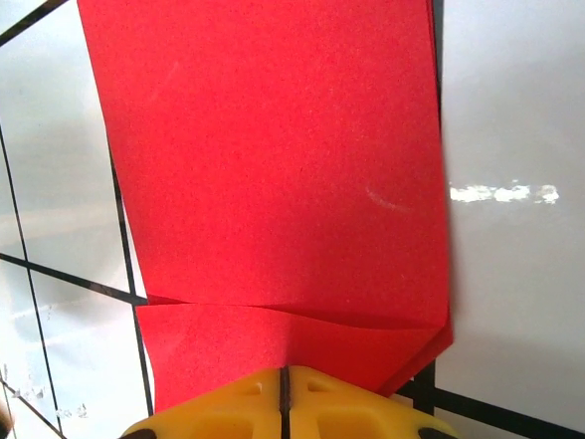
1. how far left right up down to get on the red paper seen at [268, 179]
Left by 0.2 inches, up by 1.8 inches
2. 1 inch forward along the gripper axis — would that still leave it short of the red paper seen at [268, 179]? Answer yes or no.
No
